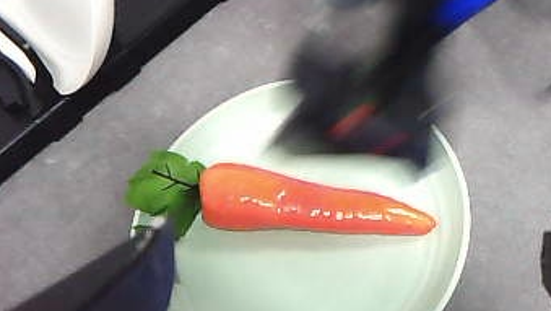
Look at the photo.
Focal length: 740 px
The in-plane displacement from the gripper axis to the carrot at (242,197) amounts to 70 millimeters to the left and 138 millimeters down.
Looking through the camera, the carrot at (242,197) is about 433 millimeters away.
